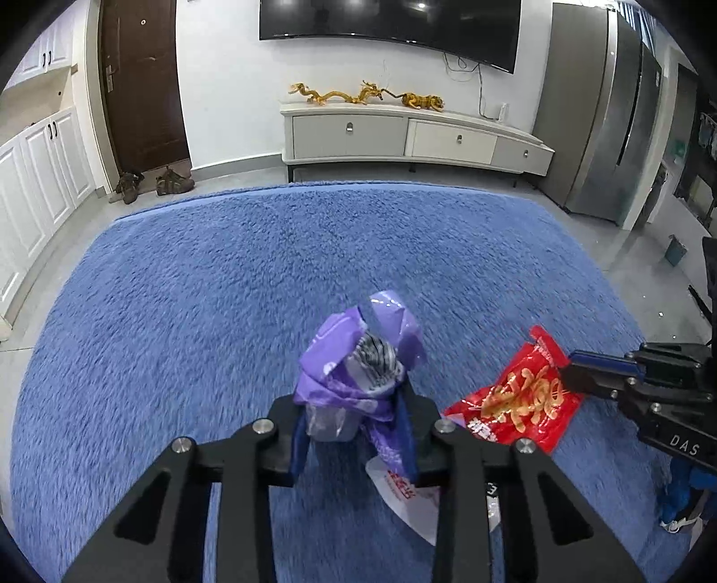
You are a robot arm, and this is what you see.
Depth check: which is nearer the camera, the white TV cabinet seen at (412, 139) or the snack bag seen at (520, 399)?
The snack bag.

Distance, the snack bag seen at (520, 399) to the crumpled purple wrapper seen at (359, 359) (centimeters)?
My estimate is 10.0 centimeters.

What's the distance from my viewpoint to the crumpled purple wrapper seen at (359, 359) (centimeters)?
8.8 centimeters.

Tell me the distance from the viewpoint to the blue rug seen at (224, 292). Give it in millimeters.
The camera is 175 millimeters from the blue rug seen at (224, 292).

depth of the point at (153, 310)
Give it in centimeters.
That's 16.0 centimeters.

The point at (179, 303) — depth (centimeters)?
The point at (179, 303) sits about 16.6 centimeters away.

